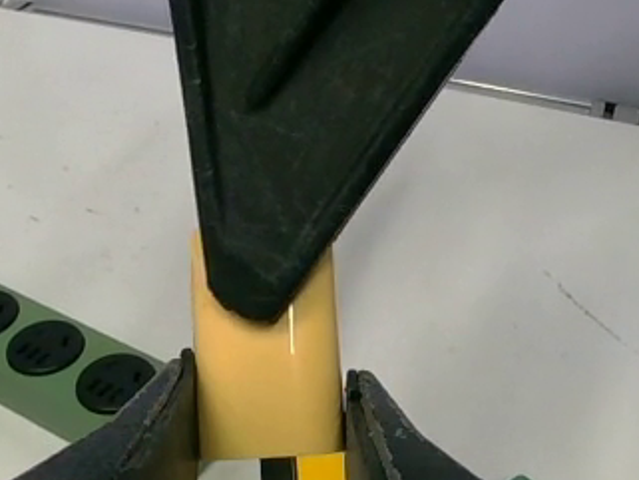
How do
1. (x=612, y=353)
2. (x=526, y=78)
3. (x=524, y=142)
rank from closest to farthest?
(x=612, y=353), (x=524, y=142), (x=526, y=78)

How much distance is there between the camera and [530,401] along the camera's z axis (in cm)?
38.8

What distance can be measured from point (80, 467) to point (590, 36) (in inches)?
26.54

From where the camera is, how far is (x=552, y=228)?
0.507 meters

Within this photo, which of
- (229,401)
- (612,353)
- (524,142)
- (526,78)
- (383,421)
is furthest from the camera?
(526,78)

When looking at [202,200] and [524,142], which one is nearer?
[202,200]

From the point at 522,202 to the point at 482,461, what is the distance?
22.4 cm

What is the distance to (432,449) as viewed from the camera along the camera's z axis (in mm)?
101

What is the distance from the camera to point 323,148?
5.00 inches

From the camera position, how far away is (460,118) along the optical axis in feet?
2.038

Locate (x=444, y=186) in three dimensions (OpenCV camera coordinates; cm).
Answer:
(8.7, -3.7, 54.5)

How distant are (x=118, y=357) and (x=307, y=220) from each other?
0.856 ft

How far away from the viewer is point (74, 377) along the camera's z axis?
356mm

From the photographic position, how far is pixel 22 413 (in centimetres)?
37.0

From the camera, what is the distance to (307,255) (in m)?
0.127

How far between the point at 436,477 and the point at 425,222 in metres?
0.426

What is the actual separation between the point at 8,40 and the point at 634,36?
55.7cm

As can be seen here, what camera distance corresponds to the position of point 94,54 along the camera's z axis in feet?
2.319

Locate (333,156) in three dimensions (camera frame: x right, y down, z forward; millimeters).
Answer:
(2, -13, 127)

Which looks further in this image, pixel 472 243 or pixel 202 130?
pixel 472 243

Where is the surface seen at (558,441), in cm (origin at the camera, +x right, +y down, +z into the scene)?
(11.4, 9.6, 36.8)

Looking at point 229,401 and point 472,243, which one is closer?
point 229,401

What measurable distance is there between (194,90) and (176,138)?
18.67 inches
